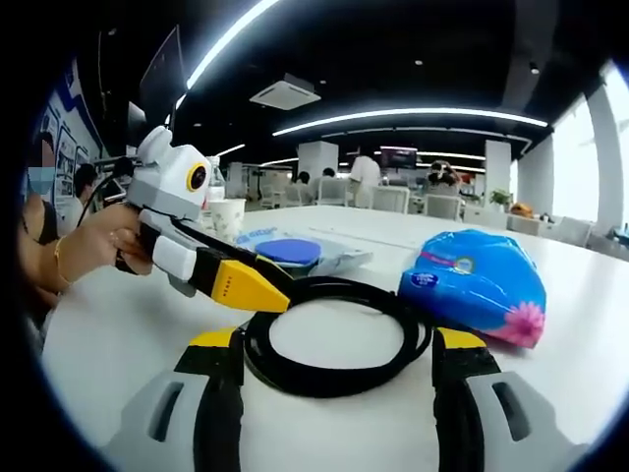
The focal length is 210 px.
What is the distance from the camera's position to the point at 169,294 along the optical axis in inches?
6.83

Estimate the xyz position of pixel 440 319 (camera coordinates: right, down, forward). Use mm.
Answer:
(90, 66, 149)

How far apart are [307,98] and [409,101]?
2037 mm

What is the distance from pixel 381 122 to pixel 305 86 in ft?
8.403

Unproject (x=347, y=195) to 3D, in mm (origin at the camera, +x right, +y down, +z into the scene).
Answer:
(244, -735, 3404)

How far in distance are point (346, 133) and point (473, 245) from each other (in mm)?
6247

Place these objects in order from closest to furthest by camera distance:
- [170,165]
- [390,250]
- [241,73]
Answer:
[170,165] → [390,250] → [241,73]

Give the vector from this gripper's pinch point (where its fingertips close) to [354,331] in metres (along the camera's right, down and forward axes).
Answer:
(0.006, 0.017, 0.025)

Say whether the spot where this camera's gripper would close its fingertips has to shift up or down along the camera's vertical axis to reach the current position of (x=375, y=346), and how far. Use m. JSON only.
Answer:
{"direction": "down", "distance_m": 0.022}

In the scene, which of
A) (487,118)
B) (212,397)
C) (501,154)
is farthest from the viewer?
(501,154)

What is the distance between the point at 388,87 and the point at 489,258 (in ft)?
13.169

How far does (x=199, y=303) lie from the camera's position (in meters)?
0.170

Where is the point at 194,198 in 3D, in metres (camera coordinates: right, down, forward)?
(-0.134, -0.040, 0.167)

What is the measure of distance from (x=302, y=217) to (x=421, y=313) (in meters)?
0.597

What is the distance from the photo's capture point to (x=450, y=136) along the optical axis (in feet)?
15.383

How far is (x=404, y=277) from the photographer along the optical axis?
17.4cm

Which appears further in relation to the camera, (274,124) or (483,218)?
(274,124)

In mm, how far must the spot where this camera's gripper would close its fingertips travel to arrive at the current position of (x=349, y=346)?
23

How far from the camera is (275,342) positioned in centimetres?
13.5

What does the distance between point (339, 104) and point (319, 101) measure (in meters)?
0.435

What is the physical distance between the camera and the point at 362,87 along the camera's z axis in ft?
9.975

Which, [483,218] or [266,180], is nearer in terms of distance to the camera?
[483,218]

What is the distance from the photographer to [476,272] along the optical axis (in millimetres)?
145

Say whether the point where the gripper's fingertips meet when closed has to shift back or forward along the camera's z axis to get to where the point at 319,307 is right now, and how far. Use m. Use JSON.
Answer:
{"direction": "forward", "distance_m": 0.059}

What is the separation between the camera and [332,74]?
8.729 feet

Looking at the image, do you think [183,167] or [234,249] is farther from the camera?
[234,249]

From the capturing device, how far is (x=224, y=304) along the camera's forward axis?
0.113 m
